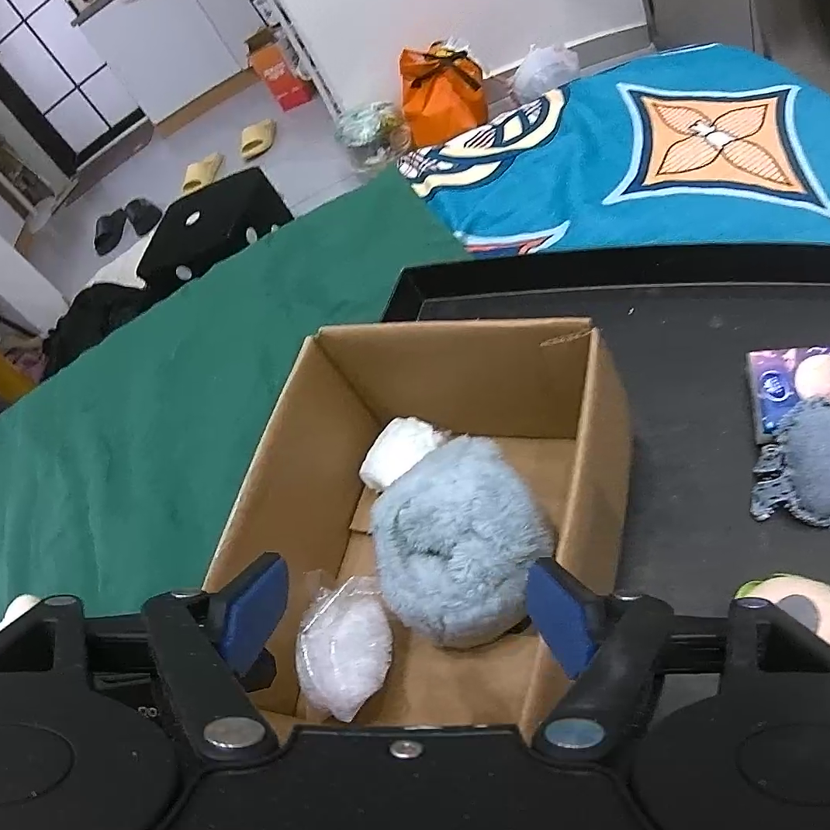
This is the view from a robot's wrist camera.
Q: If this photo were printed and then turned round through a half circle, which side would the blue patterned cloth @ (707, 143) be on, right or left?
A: left
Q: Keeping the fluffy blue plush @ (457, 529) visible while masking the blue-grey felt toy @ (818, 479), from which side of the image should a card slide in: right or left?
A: right
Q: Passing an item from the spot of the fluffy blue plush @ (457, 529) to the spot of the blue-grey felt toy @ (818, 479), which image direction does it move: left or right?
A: right
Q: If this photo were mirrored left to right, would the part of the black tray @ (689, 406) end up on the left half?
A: yes
